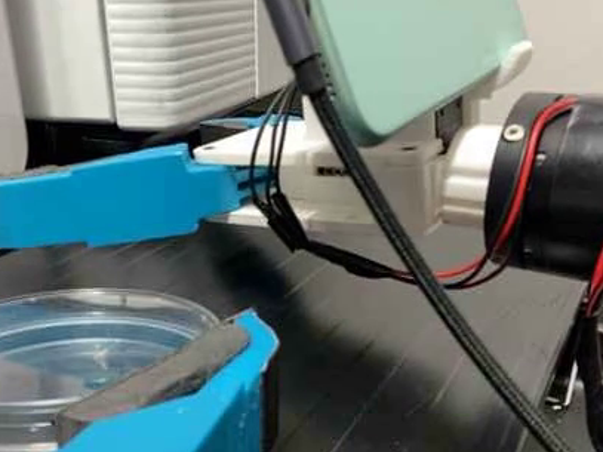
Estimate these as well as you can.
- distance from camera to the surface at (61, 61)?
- About 38.7 cm.
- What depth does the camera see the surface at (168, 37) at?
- About 37.1 cm.
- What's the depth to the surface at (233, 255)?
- About 31.4 cm.
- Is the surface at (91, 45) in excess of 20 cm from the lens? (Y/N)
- Y.
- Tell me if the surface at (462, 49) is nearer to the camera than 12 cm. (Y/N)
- N.
